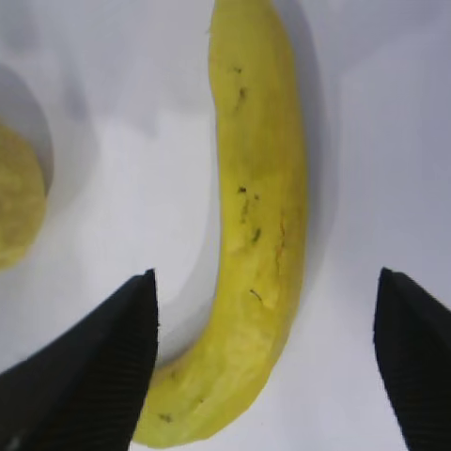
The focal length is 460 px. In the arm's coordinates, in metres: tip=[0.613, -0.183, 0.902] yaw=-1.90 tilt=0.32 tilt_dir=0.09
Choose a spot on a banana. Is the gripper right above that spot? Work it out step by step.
Banana: pixel (259, 189)
Where the gripper would land: (280, 258)
Error right in the image ≈ -0.007 m
Error up in the image ≈ 0.025 m
Image right, in the arm's axes = (cos(yaw), sin(yaw)) = (cos(-1.90), sin(-1.90)) = (-0.323, -0.946)
Image up, in the arm's axes = (-sin(yaw), cos(yaw)) = (0.946, -0.323)
Move = error right × image right + error up × image up = -0.007 × (-0.323, -0.946) + 0.025 × (0.946, -0.323) = (0.026, -0.001) m
Goal = tip + move = (0.613, -0.183) + (0.026, -0.001) = (0.639, -0.184) m
Distance to move = √(0.026² + (-0.001)²) = 0.026 m
Lined up (within 0.02 m)? 0.026 ≥ 0.02, so no
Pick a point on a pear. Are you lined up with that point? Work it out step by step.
Pear: pixel (0, 193)
Where the gripper would land: (280, 258)
Error right in the image ≈ -0.102 m
Error up in the image ≈ 0.023 m
Image right, in the arm's axes = (cos(yaw), sin(yaw)) = (cos(-1.90), sin(-1.90)) = (-0.323, -0.946)
Image up, in the arm's axes = (-sin(yaw), cos(yaw)) = (0.946, -0.323)
Move = error right × image right + error up × image up = -0.102 × (-0.323, -0.946) + 0.023 × (0.946, -0.323) = (0.055, 0.089) m
Goal = tip + move = (0.613, -0.183) + (0.055, 0.089) = (0.668, -0.094) m
Distance to move = √(0.055² + 0.089²) = 0.105 m
Lined up (within 0.02 m)? 0.105 ≥ 0.02, so no
